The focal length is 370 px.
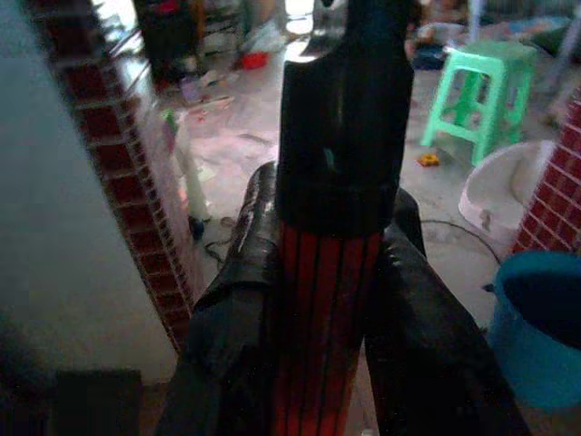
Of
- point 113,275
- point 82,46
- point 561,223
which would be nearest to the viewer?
point 82,46

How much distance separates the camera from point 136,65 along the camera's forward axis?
1.764 ft

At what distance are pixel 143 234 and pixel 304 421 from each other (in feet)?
1.798

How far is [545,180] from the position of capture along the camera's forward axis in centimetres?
92.6

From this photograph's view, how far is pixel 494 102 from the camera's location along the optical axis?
56.26 inches

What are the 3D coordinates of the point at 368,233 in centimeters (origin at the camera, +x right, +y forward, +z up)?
(1.3, 6.5, -0.3)

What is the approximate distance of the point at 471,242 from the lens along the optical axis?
1189 mm

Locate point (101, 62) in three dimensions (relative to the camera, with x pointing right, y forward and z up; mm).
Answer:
(-225, 430, 179)

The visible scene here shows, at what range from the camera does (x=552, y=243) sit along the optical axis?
930mm

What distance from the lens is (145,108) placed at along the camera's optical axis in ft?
1.821

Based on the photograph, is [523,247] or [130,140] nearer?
[130,140]

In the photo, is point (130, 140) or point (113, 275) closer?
point (130, 140)

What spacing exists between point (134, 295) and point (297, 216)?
693 millimetres

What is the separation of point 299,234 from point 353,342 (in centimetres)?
3.0

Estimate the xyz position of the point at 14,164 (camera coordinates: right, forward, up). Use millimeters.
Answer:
(-374, 494, 68)

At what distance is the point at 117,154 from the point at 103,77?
0.335 ft

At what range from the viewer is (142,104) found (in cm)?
54.6

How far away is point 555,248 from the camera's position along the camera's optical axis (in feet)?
3.026

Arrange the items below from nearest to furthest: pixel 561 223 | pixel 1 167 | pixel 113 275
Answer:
pixel 1 167
pixel 113 275
pixel 561 223

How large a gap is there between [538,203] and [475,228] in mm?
291

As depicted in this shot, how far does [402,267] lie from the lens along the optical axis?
6.8 cm

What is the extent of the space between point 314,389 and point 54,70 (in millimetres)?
491

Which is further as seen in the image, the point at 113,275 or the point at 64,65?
the point at 113,275
